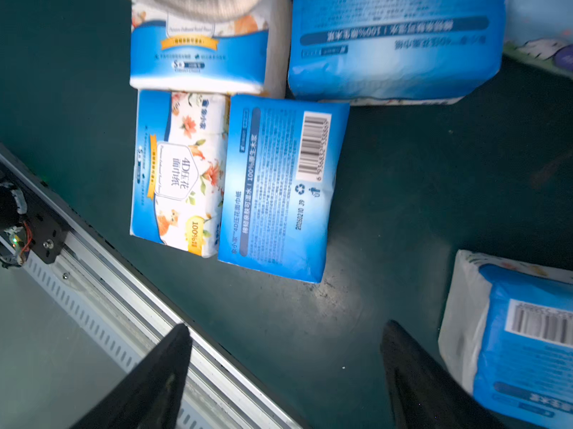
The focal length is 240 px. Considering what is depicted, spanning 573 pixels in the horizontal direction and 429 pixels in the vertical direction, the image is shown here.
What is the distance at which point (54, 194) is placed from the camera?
34.8cm

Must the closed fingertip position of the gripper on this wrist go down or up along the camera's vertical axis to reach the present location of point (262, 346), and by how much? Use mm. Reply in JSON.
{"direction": "down", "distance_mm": 98}

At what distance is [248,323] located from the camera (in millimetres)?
291

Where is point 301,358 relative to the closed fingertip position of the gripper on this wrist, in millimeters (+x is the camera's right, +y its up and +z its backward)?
(19, -105, -182)

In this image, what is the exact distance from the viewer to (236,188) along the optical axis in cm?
19.5

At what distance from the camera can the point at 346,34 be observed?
162mm

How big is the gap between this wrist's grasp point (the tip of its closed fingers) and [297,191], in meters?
0.11

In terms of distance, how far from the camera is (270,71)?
18.9cm

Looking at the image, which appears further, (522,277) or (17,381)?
(17,381)

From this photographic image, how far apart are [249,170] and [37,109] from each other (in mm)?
382

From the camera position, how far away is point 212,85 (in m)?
0.19

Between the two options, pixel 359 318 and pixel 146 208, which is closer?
pixel 146 208

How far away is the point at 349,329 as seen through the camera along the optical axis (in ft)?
0.85

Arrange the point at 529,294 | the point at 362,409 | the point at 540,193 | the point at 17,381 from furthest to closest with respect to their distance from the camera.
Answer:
the point at 17,381 > the point at 362,409 > the point at 540,193 > the point at 529,294

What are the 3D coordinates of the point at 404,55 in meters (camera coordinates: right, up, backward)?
(0.075, 0.096, -0.155)

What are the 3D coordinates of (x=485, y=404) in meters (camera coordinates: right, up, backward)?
(0.137, -0.123, -0.175)

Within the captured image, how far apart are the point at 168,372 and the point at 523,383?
0.22 m

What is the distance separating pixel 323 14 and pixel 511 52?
0.479 ft

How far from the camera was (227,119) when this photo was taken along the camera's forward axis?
20.0 centimetres

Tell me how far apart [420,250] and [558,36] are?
6.44 inches

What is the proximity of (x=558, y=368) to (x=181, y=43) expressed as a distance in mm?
340

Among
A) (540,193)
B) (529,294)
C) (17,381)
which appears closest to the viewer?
(529,294)

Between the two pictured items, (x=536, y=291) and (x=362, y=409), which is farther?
(x=362, y=409)

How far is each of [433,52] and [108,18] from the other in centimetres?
36.8

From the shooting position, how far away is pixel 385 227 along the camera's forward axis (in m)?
0.24

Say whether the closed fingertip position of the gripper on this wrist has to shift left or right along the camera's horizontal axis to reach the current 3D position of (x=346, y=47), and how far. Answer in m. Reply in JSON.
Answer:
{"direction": "right", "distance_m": 0.043}

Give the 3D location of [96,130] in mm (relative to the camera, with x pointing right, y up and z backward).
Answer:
(-257, 106, -312)
